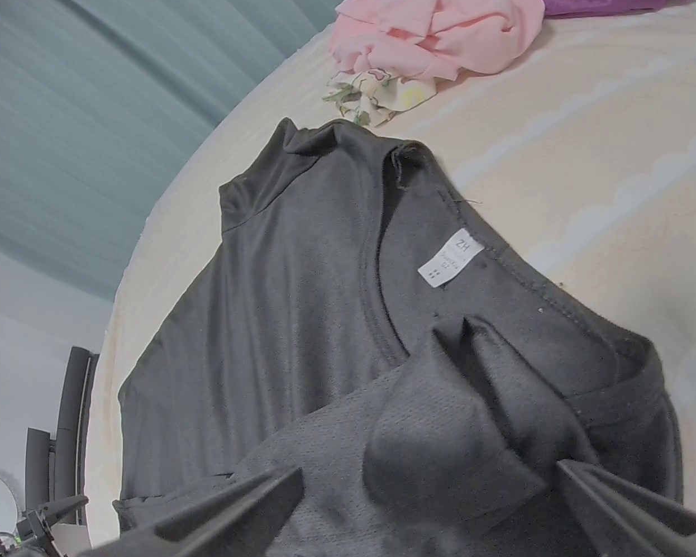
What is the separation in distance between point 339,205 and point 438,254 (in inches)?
4.07

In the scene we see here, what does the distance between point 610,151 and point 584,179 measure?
2.6 cm

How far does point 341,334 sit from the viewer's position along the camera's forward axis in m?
0.162

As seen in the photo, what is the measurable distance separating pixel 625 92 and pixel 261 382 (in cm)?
30.5

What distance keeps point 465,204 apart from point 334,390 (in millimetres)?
123

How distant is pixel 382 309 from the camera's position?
153 millimetres

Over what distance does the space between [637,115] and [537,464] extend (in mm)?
193

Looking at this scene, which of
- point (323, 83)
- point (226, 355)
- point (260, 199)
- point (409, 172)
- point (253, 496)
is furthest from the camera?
point (323, 83)

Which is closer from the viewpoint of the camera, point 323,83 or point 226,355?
point 226,355

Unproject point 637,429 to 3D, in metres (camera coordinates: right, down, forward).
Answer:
(0.089, 0.046, 0.053)

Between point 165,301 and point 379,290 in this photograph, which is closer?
point 379,290

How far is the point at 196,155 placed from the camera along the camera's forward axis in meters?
1.113

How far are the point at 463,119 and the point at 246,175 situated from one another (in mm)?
266

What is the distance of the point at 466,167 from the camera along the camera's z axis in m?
0.164

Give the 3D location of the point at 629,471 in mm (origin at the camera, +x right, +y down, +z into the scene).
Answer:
(86, 59, 50)

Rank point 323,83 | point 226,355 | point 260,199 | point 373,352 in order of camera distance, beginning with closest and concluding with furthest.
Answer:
point 373,352, point 226,355, point 260,199, point 323,83

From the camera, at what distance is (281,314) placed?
8.09 inches

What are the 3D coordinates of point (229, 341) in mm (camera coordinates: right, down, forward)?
(-103, 51, 244)

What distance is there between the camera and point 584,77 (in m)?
0.138

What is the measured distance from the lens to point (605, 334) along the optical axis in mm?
76

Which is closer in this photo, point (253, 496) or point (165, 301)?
point (253, 496)

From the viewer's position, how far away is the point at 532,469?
70mm

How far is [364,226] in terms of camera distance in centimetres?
19.3
